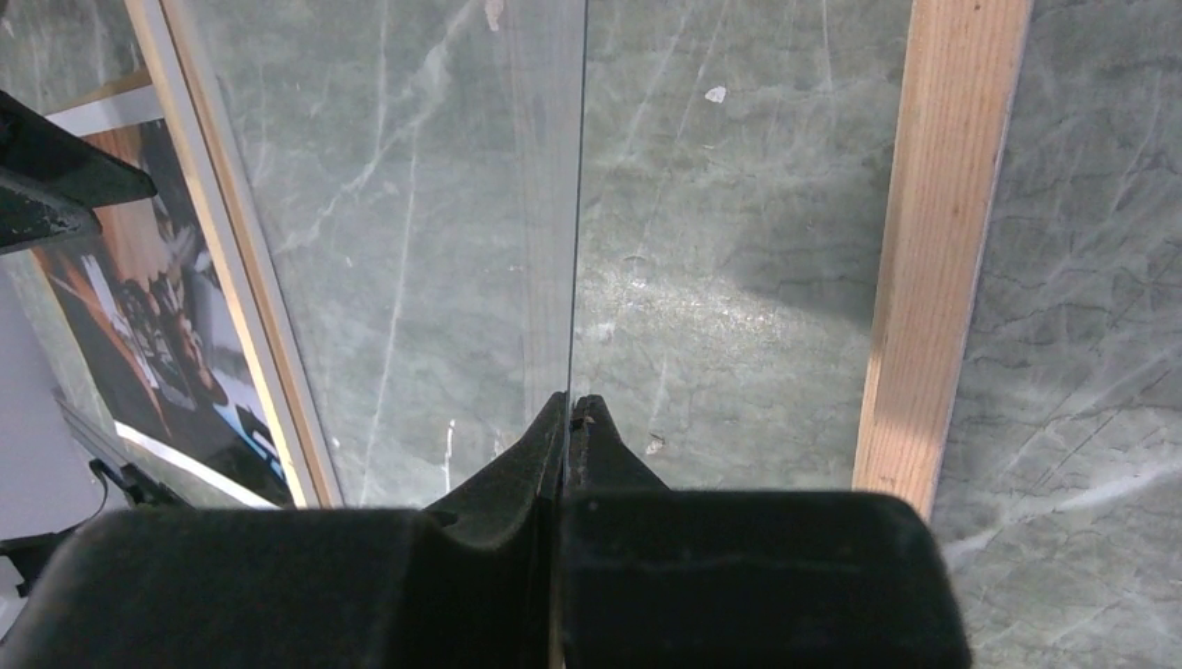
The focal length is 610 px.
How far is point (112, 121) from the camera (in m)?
0.353
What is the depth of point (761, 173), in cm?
15.5
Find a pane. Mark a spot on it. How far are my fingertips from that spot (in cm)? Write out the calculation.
Where the fingertips would meet: at (578, 408), depth ≈ 14.9 cm
Pane: at (745, 89), depth ≈ 15.0 cm
Forward = object depth − fingertip depth = 15.0 − 14.9 = 0.1 cm
Right of the fingertips ≈ 4.1 cm
Down from the fingertips ≈ -7.9 cm
Distance = √(forward² + right² + down²) = √(0.1² + 4.1² + (-7.9)²) = 8.9 cm
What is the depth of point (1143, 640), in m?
0.145
